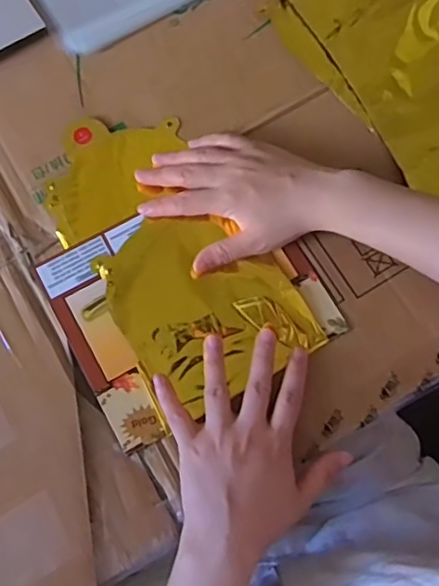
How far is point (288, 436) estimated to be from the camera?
1.355 feet

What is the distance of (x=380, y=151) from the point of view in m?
0.478

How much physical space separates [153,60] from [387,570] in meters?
0.438

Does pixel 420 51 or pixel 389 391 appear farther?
pixel 420 51

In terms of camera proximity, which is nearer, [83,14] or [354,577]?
[354,577]

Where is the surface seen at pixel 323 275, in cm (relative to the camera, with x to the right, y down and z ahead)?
(8.3, -1.4, 46.0)

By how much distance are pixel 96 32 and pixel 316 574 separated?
0.482 m

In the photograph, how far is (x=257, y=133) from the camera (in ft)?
1.606

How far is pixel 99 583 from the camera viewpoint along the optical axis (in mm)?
403

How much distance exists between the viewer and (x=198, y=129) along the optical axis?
0.484m

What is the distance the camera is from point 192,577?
368 millimetres

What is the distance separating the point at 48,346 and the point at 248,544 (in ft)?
0.669

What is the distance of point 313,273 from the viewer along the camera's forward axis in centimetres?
46.0

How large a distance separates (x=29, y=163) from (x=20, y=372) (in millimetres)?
176

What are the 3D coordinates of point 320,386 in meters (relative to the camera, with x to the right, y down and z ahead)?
(0.077, 0.071, 0.440)

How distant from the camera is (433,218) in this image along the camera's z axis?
402mm

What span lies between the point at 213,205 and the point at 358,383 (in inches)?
6.88

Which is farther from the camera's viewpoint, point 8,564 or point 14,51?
point 14,51

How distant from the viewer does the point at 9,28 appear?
49.8 cm

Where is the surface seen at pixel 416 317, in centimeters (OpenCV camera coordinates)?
(15.3, 1.9, 45.3)

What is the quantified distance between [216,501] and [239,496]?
16 millimetres
